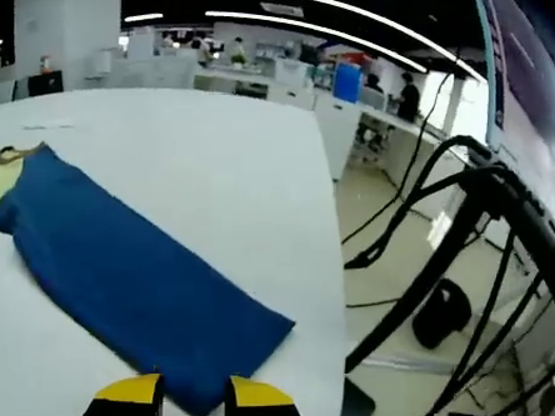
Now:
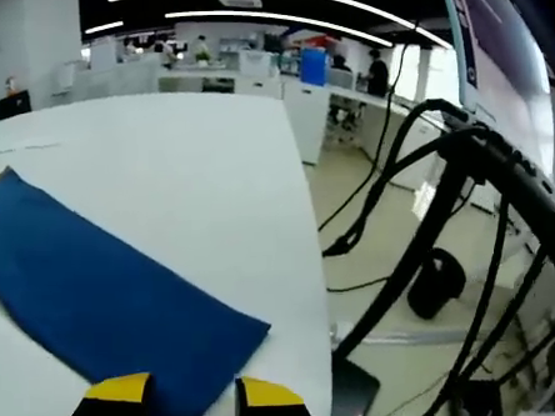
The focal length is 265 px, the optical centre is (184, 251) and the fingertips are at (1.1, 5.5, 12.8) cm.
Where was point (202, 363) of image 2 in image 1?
[229, 351]
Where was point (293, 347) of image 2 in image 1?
[312, 348]
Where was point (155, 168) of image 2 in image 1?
[191, 162]
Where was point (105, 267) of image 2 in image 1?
[141, 251]
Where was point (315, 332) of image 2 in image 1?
[333, 337]
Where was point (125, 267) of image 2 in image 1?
[156, 254]
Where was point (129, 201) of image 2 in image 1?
[165, 191]
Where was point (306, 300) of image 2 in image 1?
[327, 306]
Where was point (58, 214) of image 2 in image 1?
[93, 194]
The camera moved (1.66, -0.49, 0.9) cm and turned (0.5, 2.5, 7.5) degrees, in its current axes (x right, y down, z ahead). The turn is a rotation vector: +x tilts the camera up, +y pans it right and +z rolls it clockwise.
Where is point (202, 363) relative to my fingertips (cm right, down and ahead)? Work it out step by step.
Match in image 1: (229, 351)
Lens distortion: too large to triangulate
Estimated depth: about 13.0 cm
Right of the camera: about 0.9 cm
Down from the camera: about 5.8 cm
From the fingertips = (right, down, depth) - fingertips = (0.9, 5.8, 13.0) - (1.1, 5.5, 12.8) = (-0.2, 0.3, 0.2) cm
If I closed now, would that point be between the fingertips? yes
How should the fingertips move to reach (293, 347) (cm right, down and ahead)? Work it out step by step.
Match in image 1: (312, 348)
Lens distortion: too large to triangulate
Estimated depth: about 13.5 cm
Right of the camera: about 6.2 cm
Down from the camera: about 5.5 cm
From the fingertips = (right, down, depth) - fingertips = (6.2, 5.5, 13.5) - (1.1, 5.5, 12.8) = (5.1, 0.0, 0.7) cm
If I closed now, would that point be between the fingertips? no
